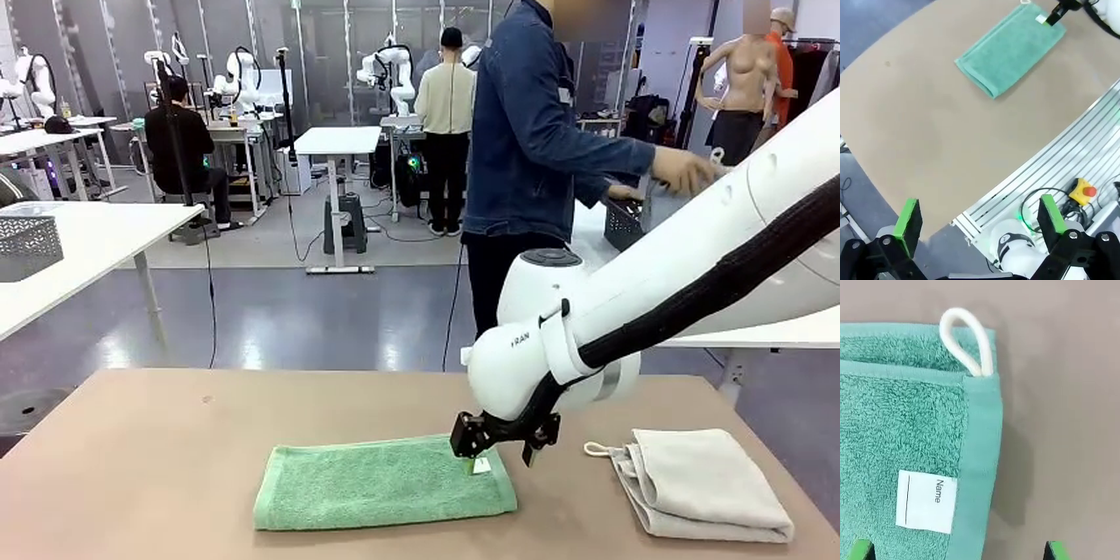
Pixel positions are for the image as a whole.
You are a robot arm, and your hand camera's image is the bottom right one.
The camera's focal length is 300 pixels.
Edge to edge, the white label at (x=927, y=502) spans 3.2 cm.
